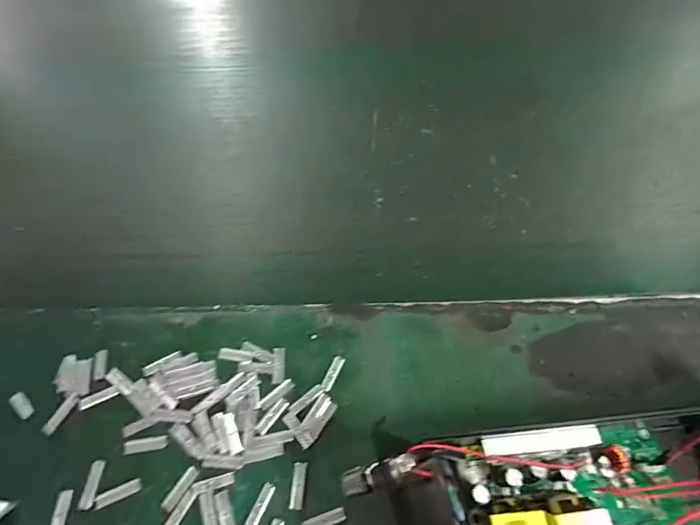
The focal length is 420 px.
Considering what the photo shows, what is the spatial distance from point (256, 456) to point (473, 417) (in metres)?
0.17

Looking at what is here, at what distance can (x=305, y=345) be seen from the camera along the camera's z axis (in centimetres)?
36.5

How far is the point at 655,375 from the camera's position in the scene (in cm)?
35.2

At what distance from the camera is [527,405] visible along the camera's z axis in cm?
34.4

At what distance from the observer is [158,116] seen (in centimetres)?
125.7

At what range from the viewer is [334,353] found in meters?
0.36

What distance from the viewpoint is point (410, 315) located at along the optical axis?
37.9 cm

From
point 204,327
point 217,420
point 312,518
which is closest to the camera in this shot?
point 312,518

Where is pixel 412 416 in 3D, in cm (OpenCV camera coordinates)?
(5.1, 12.4, 33.5)

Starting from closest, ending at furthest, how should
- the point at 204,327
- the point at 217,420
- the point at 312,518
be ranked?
1. the point at 312,518
2. the point at 217,420
3. the point at 204,327

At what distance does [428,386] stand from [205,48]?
4.277 ft

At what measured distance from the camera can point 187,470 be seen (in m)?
0.32

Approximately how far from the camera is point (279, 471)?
0.32 meters

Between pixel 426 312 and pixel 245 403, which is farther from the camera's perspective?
pixel 426 312

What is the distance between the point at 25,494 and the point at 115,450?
22.0 cm

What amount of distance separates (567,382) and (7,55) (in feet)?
4.87

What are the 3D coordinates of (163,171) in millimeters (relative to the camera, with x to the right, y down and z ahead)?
(-545, -268, 1218)

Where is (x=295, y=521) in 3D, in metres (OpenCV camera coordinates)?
(-0.039, 0.187, 0.301)

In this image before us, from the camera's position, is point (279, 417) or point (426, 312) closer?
point (279, 417)

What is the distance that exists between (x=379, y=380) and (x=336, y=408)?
42 mm

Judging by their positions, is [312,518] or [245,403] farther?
[245,403]

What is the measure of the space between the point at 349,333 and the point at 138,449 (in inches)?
7.44

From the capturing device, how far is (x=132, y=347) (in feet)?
1.20
